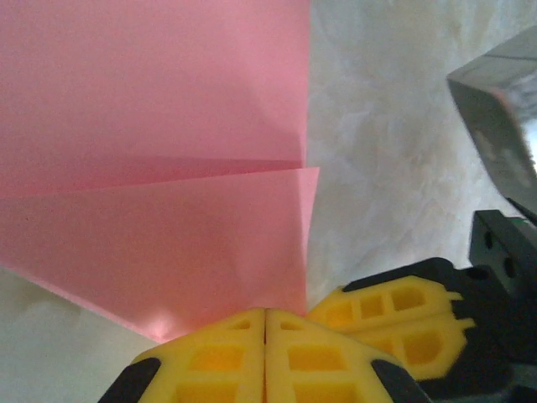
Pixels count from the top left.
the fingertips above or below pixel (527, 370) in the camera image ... Above.
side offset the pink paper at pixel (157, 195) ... 27 mm to the left.
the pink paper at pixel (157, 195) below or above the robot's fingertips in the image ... Above.
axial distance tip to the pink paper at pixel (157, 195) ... 6 mm.
